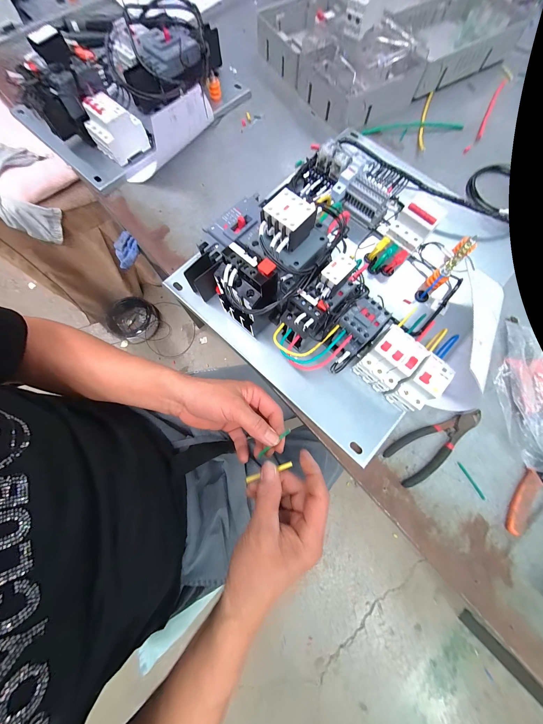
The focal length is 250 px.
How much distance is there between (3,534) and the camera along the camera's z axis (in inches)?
7.02

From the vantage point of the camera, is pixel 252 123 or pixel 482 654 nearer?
pixel 252 123

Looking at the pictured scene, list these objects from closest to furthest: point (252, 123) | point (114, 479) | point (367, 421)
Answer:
point (114, 479)
point (367, 421)
point (252, 123)

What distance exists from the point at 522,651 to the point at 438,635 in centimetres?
74.3

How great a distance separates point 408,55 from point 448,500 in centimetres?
78.6

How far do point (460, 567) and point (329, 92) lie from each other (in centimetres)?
83.4

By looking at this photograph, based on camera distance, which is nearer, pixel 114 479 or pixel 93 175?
pixel 114 479

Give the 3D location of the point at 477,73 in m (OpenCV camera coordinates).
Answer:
(0.485, -0.678, 0.578)

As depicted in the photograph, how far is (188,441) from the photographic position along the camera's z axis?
398 millimetres

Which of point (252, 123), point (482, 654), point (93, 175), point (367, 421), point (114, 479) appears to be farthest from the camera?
point (482, 654)

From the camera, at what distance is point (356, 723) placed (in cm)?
73.0

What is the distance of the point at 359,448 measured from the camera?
0.349 meters

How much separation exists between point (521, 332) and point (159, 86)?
2.586 feet

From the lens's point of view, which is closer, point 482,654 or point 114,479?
point 114,479

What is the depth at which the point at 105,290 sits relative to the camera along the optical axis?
994 millimetres

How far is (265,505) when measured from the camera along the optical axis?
0.248 meters

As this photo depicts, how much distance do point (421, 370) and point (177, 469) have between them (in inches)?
14.25

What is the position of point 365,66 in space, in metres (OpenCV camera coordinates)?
(0.176, -0.552, 0.460)

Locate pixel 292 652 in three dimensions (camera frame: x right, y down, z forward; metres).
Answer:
(0.068, 0.923, 0.781)

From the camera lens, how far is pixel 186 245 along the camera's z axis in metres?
0.448

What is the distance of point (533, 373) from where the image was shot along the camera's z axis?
35.1 cm

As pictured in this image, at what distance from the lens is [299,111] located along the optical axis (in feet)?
1.808

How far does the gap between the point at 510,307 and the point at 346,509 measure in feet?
2.600
